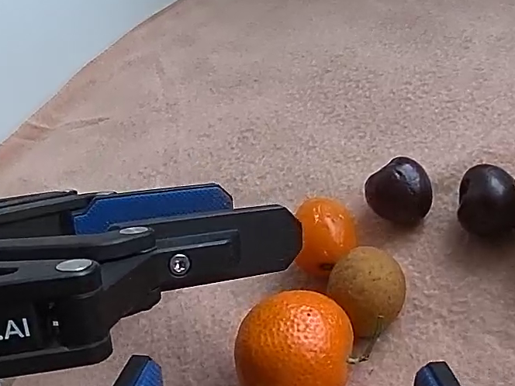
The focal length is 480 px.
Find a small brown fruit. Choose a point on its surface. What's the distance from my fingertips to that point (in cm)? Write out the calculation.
Where the fingertips would meet: pixel (286, 376), depth ≈ 12.9 cm
Small brown fruit: pixel (368, 282), depth ≈ 14.0 cm
Forward = object depth - fingertip depth = 14.0 - 12.9 = 1.1 cm
Right of the fingertips ≈ 2.4 cm
Down from the fingertips ≈ -2.5 cm
Total distance = √(forward² + right² + down²) = √(1.1² + 2.4² + (-2.5)²) = 3.6 cm
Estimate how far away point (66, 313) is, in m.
0.08
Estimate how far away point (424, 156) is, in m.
0.19
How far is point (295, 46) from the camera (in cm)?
27.2
